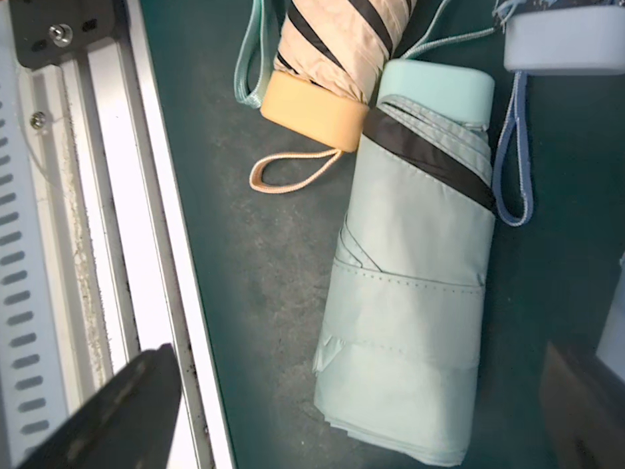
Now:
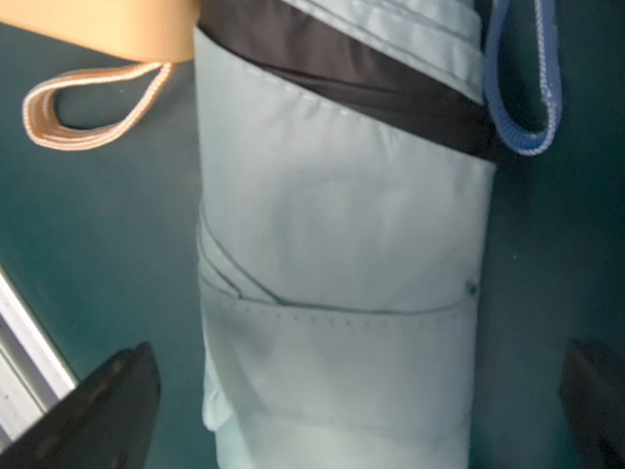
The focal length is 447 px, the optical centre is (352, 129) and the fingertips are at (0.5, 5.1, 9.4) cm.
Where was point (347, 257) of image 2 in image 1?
[420, 250]
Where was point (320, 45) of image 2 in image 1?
[419, 146]
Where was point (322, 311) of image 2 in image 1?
[403, 278]
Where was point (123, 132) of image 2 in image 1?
[302, 186]
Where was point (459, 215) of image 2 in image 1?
[475, 234]
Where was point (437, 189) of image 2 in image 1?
[465, 219]
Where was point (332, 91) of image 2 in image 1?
[422, 166]
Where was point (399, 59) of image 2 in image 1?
[453, 157]
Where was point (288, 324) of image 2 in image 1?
[385, 284]
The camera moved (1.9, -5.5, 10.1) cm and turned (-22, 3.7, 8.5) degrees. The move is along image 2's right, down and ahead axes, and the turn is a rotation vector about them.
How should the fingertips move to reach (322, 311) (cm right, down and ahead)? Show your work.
Match in image 1: (403, 278)
Lens distortion: small
Corrected for the turn = (403, 278) rotated by (22, -3.7, -8.5) degrees = (380, 95)
Shift in y = 95 - 311 = -216 px
Pixels from centre = 95 - 129 = -34 px
Depth = (focal length × move down - pixels from centre × move ahead) / shift = (447 × (-5.5) - (-34) × 10.1) / (-216) = (-2458.5 - (-343.4)) / (-216) = -2115.1 / (-216) = 9.8 cm
Right of the camera ≈ -0.6 cm
Down from the camera ≈ 3.7 cm
From the fingertips = (right, down, depth) - fingertips = (-0.6, 3.7, 9.8) - (0.5, 5.1, 9.4) = (-1.1, -1.4, 0.4) cm
Between the fingers? maybe
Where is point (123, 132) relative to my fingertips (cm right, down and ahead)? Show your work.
Match in image 1: (302, 186)
Lens distortion: small
Corrected for the turn = (302, 186) rotated by (22, -3.7, -8.5) degrees = (267, 21)
Shift in x = 267 - 123 = 144 px
Pixels from centre = 267 - 352 = -85 px
Depth = (focal length × move right - pixels from centre × move ahead) / shift = (447 × 1.9 - (-85) × 10.1) / 144 = (849.3 - (-858.5)) / 144 = 1707.8 / 144 = 11.9 cm
Right of the camera = (x - centre x) × depth / focal length = (123 - 352) × 11.9 / 447 = -6.1 cm
Down from the camera = (y - centre y) × depth / focal length = (132 - 129) × 11.9 / 447 = 0.1 cm
From the fingertips = (right, down, depth) - fingertips = (-6.1, 0.1, 11.9) - (0.5, 5.1, 9.4) = (-6.6, -5.0, 2.5) cm
Between the fingers? no
